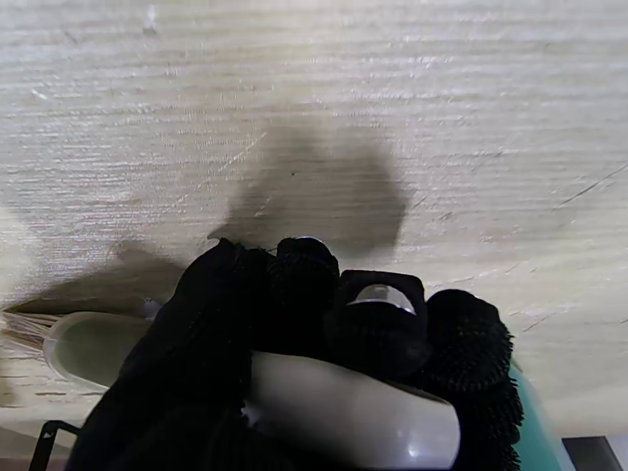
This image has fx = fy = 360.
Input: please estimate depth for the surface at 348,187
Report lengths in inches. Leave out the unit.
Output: 4.1
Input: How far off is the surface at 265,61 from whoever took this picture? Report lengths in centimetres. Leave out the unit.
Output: 7.3
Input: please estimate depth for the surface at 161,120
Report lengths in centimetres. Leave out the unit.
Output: 8.1
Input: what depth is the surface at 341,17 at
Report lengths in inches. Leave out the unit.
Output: 2.7
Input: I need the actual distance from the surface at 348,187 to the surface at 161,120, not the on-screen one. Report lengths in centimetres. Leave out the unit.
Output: 5.2
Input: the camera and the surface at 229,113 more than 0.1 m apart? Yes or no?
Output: no
